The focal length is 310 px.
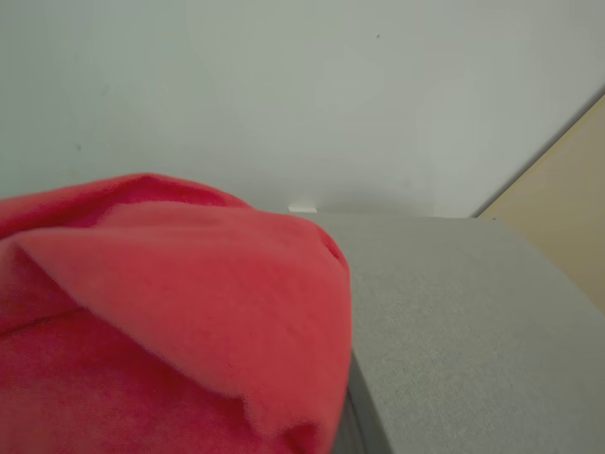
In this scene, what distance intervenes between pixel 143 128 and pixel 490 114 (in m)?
0.64

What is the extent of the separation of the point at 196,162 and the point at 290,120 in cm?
17.9

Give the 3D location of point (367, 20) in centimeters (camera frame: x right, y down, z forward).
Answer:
(9.2, -29.5, 45.8)

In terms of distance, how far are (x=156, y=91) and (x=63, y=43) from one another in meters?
0.11

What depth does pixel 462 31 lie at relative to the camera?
1.695 feet

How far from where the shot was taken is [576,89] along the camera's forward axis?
0.63m

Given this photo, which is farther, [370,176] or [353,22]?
[370,176]

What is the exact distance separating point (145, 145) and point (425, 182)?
0.60 m

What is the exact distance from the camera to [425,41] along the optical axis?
51.2 centimetres

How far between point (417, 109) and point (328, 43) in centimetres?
24.2

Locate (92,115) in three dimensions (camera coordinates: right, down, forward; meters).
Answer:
(-0.292, -0.155, 0.430)

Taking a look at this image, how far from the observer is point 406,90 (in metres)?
0.57

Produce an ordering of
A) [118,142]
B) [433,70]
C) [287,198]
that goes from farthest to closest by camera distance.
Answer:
[287,198], [433,70], [118,142]

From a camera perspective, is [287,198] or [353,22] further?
[287,198]

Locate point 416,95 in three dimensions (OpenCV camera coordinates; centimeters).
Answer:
(21.3, -24.5, 59.1)

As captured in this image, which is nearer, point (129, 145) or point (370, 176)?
point (129, 145)

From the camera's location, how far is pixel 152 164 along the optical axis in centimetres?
51.9

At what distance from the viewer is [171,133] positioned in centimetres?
49.2

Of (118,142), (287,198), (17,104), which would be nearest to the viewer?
(17,104)

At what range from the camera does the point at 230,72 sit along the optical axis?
453 millimetres

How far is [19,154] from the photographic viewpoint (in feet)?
1.42

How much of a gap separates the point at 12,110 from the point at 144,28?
0.20m

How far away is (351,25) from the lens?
17.96 inches
